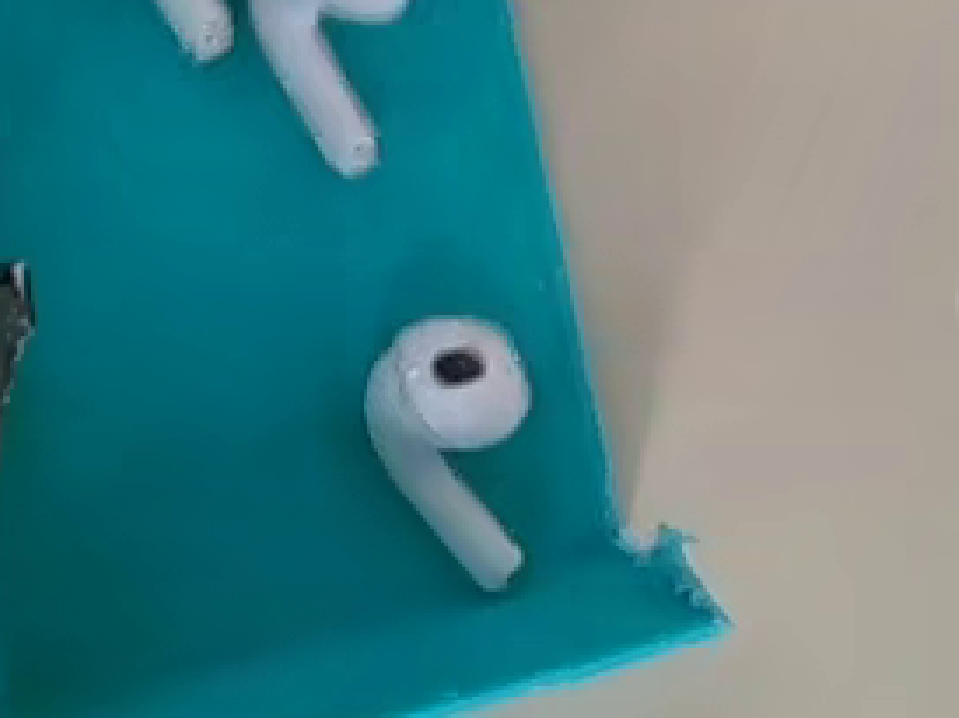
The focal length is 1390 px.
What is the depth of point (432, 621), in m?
0.173
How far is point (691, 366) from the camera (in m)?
0.195
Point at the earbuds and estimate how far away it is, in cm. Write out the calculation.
Location: (449, 425)
Edge pixels: (439, 537), (453, 317)
Apparent span = sqrt((453 - 439)^2 + (537 - 317)^2) = 220 px
True span ≈ 2.8 cm
Distance from the camera = focal length * true span / apparent span = 1390 * 2.8 / 220 = 17.7 cm
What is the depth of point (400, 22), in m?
0.187
